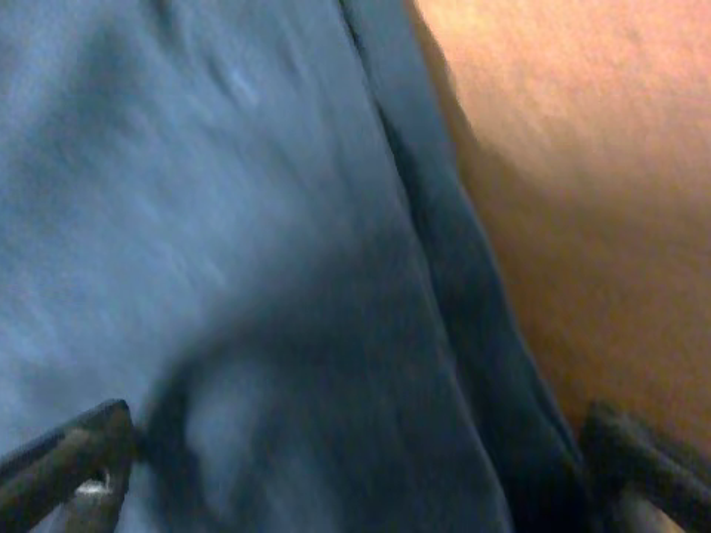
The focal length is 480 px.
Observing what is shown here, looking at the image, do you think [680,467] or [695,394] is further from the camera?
[695,394]

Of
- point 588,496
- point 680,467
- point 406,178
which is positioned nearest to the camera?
point 680,467

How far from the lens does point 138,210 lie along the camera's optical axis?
13.1cm

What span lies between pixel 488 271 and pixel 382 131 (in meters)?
0.040

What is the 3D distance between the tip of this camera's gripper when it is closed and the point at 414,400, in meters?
0.017

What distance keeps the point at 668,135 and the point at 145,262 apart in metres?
0.126

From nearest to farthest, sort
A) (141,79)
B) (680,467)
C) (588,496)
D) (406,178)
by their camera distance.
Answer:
(680,467) → (588,496) → (406,178) → (141,79)

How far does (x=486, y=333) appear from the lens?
103mm

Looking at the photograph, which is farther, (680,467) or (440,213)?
(440,213)

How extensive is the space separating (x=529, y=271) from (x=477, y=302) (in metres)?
0.013

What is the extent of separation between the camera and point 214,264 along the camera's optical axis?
121 millimetres

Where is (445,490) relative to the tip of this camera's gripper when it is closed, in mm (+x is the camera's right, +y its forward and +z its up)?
(19, 6, -13)

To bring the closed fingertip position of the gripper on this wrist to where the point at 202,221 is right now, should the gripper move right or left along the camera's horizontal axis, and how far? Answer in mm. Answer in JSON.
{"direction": "left", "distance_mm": 40}

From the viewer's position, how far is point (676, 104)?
3.73 inches

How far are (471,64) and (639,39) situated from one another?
0.111 feet

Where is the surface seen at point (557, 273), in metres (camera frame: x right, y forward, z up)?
(0.043, 0.102, -0.001)

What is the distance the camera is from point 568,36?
0.102 metres

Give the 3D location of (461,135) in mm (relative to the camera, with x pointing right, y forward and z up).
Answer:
(24, 111, 30)

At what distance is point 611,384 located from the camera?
9.8cm

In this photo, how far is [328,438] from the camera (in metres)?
0.110

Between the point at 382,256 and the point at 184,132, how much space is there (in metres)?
0.065

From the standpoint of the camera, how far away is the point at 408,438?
0.105 metres

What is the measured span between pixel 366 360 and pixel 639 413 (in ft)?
0.186

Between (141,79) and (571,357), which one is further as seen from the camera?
(141,79)

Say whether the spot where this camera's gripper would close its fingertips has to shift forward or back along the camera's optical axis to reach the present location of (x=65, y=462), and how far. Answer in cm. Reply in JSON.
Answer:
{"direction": "back", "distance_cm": 2.7}

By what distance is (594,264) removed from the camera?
100 mm

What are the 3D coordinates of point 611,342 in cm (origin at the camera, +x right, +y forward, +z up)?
(5.3, 9.8, -1.6)
